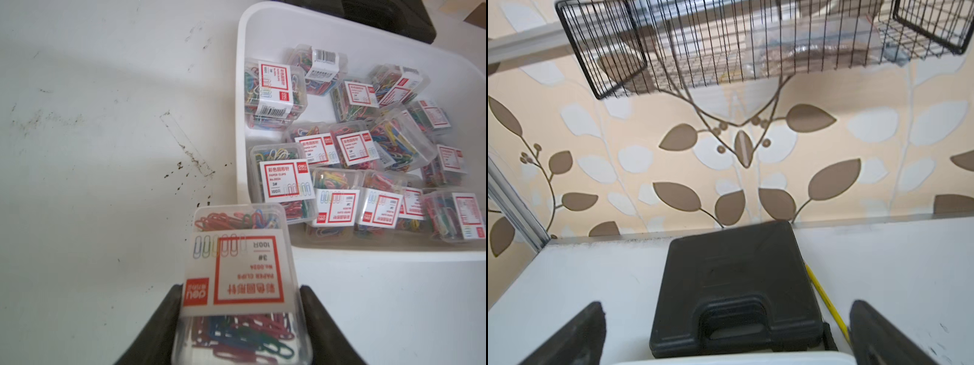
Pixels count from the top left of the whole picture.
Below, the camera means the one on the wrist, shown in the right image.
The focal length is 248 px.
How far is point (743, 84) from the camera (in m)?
0.415
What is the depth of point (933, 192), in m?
0.471
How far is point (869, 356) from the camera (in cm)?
8.7
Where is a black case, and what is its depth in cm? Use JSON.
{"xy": [733, 267], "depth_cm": 39.5}
